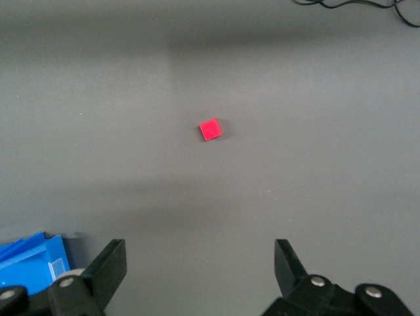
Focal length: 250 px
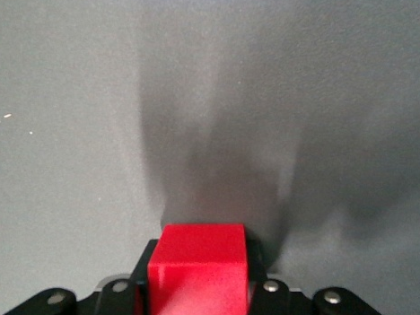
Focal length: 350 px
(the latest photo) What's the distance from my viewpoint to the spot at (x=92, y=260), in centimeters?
17.4 centimeters
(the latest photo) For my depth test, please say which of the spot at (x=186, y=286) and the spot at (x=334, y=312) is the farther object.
the spot at (x=186, y=286)
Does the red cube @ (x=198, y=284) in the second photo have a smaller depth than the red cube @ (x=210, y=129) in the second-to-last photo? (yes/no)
yes
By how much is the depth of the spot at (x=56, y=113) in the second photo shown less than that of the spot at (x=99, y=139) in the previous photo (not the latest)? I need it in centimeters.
42.4 centimeters
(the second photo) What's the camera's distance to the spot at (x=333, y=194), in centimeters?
13.9 centimeters
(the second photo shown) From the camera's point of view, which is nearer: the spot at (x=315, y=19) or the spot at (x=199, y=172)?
the spot at (x=315, y=19)
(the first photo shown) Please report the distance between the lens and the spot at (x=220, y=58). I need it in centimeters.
53.1 centimeters
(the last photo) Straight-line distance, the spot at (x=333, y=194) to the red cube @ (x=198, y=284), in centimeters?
6.3 centimeters
